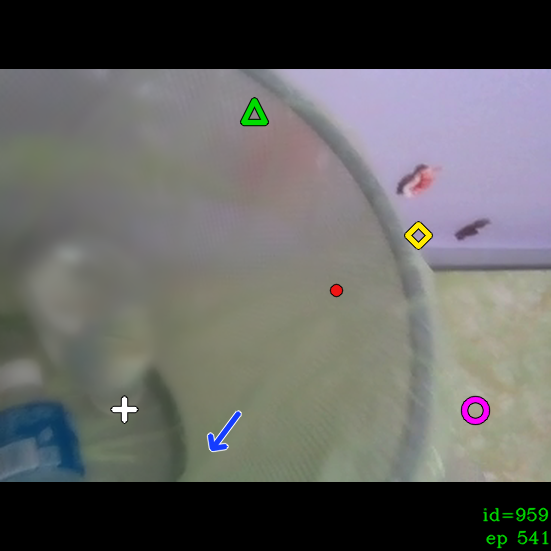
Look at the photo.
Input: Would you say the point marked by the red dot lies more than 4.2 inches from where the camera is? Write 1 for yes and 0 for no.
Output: 1
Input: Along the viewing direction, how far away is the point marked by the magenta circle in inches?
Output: 22.9
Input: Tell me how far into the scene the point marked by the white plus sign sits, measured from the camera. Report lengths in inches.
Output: 17.2
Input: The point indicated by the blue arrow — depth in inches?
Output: 14.4
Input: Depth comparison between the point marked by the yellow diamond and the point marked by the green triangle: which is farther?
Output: point marked by the yellow diamond
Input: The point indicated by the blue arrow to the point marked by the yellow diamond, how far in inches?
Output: 15.2
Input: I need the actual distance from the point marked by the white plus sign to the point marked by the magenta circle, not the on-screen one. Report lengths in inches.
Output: 13.4
